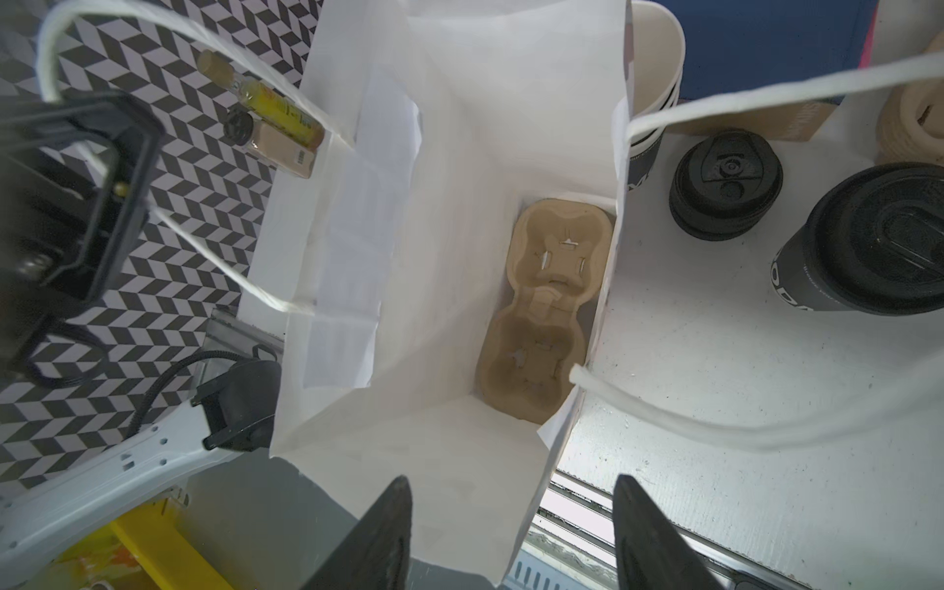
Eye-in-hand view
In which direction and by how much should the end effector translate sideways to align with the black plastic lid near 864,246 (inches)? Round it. 9 in to the right, roughly.
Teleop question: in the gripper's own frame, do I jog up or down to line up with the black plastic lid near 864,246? For pointing at the black plastic lid near 864,246, the required vertical shift in the gripper's own frame is up.
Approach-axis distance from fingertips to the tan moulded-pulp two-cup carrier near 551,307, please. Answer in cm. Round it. Approx. 24 cm.
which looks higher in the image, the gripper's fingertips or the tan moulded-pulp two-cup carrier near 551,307 The tan moulded-pulp two-cup carrier near 551,307 is higher in the image.
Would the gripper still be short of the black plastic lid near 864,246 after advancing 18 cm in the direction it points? No
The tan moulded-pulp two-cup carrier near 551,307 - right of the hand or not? Yes
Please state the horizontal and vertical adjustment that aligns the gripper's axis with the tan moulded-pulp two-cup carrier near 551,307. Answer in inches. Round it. It's 3 in to the right and 3 in down.
